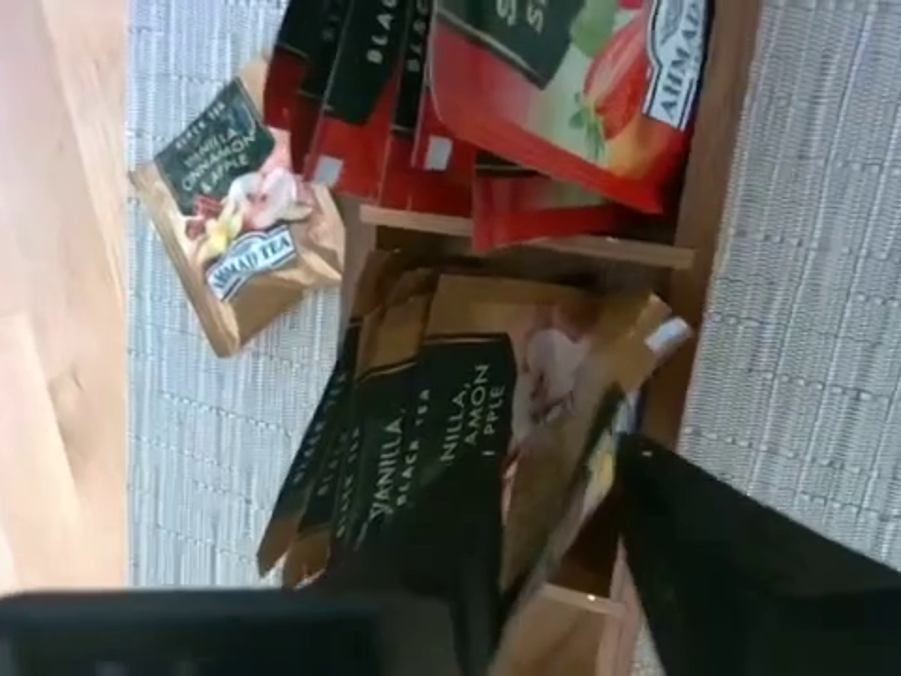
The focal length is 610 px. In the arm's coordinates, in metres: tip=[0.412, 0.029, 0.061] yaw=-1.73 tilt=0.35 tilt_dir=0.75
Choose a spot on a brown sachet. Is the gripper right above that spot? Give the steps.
Brown sachet: at (547, 406)
Going straight down, the gripper lands at: (598, 380)
Gap right in the picture ≈ 0.001 m
Gap up in the picture ≈ 0.009 m, ignoring height (the point only appears below the landing spot because of the viewpoint)
Picture right, in the arm's axes = (cos(yaw), sin(yaw)) = (cos(-1.73), sin(-1.73)) = (-0.159, -0.987)
Picture up, in the arm's axes = (-sin(yaw), cos(yaw)) = (0.987, -0.159)
Move = gap right × picture right + gap up × picture up = 0.001 × (-0.159, -0.987) + 0.009 × (0.987, -0.159) = (0.009, -0.002) m
Goal = tip + move = (0.412, 0.029) + (0.009, -0.002) = (0.421, 0.027) m
Length of the move = √(0.009² + (-0.002)²) = 0.009 m
Lined up (within 0.02 m)? 0.009 < 0.02, so yes
